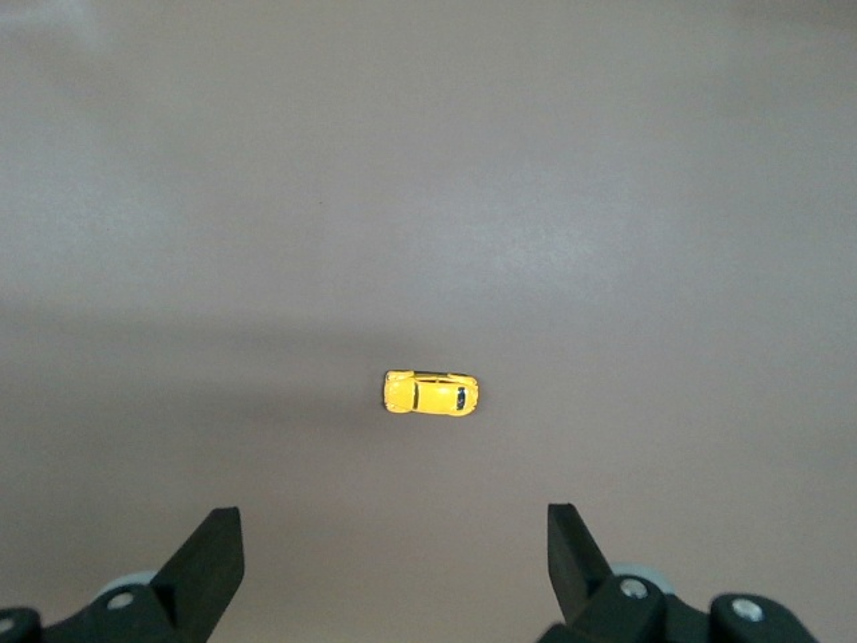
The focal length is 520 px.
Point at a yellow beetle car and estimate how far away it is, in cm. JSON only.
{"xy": [442, 394], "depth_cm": 57.5}
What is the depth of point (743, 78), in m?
0.571
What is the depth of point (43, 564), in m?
0.630
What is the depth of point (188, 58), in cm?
57.9
